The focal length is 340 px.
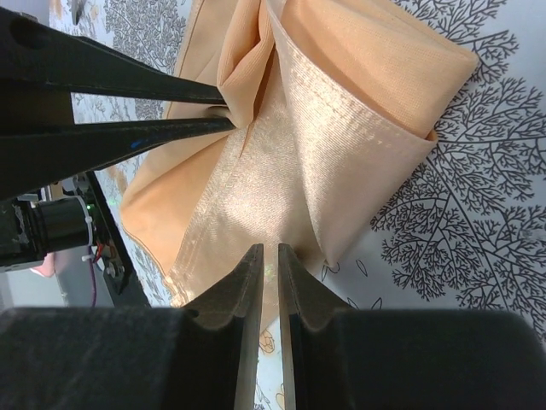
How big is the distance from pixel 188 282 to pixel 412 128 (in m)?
0.20

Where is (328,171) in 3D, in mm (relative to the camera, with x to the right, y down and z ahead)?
(18, -12, 110)

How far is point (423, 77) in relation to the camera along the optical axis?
0.09m

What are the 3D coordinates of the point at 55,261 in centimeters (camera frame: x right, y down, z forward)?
(-52.8, 12.9, 80.6)

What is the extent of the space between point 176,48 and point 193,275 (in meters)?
0.15

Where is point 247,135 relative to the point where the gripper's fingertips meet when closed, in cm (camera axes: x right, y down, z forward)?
(-1.1, -5.5, 1.7)

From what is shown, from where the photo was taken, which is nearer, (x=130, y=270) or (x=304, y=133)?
(x=304, y=133)

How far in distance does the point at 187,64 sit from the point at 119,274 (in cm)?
27.6

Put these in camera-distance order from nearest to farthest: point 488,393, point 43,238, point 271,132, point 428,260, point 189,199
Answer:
point 488,393, point 428,260, point 271,132, point 189,199, point 43,238

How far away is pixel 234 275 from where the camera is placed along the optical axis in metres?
0.10

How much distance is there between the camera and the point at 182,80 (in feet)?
0.43

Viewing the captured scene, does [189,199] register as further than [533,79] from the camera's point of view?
Yes

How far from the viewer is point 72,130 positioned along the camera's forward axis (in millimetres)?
110

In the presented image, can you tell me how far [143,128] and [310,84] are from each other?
65mm

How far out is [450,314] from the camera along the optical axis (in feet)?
0.11

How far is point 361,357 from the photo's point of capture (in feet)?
0.12

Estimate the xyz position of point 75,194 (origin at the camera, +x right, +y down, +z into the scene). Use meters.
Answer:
(-0.260, -0.019, 0.437)

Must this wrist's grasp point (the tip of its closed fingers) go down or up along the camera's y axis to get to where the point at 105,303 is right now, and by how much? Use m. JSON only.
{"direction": "down", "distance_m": 0.119}

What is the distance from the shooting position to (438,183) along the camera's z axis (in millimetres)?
111

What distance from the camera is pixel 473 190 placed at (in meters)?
0.10

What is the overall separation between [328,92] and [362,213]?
0.04m

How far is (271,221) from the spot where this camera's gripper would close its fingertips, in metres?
0.02

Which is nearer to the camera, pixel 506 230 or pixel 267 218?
pixel 506 230

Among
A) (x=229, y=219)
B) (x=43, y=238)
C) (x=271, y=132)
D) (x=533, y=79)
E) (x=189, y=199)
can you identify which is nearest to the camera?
(x=533, y=79)

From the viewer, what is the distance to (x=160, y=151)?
0.674 ft

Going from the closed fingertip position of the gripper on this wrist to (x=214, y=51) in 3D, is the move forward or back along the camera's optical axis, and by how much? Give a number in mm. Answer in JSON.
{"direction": "forward", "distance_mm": 36}
